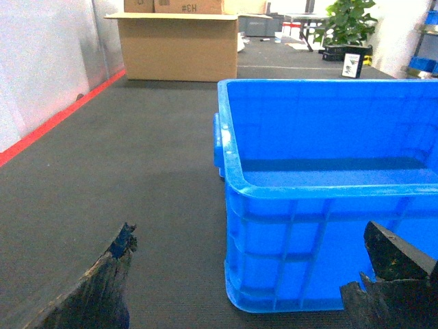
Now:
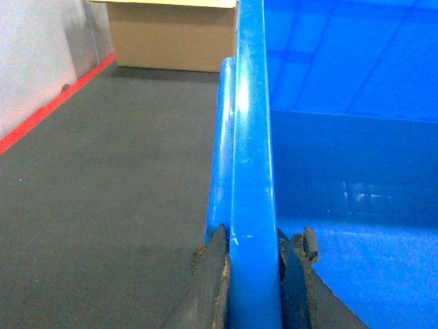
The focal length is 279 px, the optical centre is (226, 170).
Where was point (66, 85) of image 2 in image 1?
[80, 94]
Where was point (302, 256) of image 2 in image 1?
on the gripper
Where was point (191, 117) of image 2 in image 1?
[201, 115]
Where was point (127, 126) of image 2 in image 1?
[142, 123]
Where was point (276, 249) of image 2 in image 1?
on the gripper
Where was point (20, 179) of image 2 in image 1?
[47, 164]
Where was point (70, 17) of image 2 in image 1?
[84, 34]
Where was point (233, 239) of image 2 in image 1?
moved
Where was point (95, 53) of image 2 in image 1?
[105, 69]
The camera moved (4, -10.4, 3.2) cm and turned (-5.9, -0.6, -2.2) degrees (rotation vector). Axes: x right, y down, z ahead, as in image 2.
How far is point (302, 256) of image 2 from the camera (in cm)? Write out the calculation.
Same point in image 1: it moves with the camera, so can't triangulate
Depth by eye ≈ 7.9 cm
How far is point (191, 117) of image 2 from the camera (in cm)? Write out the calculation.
Same point in image 1: (201, 115)
Lens distortion: small
With the camera's turn undone = (201, 115) rotated by (5.9, 0.6, 2.2) degrees = (206, 84)
Shift in y = 84 - 117 = -33 px
Pixels from centre = 84 - 170 = -86 px
Depth = (focal length * move down - pixels from centre * move ahead) / shift = (279 * (-10.4) - (-86) * 3.2) / (-33) = (-2901.6 - (-275.2)) / (-33) = -2626.4 / (-33) = 79.6 cm
